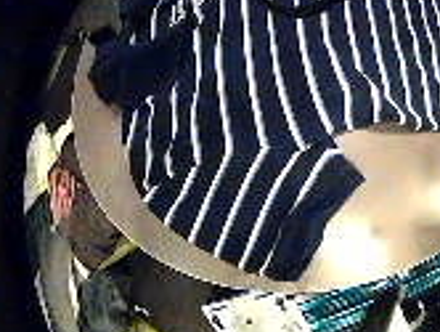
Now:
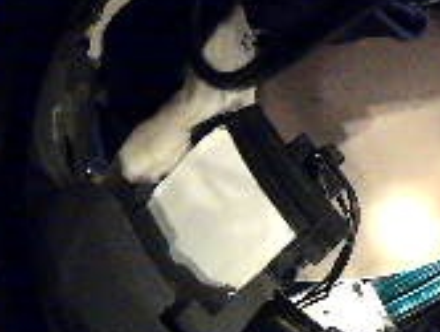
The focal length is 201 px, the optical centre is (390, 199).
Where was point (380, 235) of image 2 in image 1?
hidden
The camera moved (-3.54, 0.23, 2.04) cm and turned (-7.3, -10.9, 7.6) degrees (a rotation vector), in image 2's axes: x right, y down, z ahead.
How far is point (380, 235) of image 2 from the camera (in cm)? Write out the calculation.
Match in image 1: hidden, so can't triangulate
Estimated depth ≈ 20.0 cm
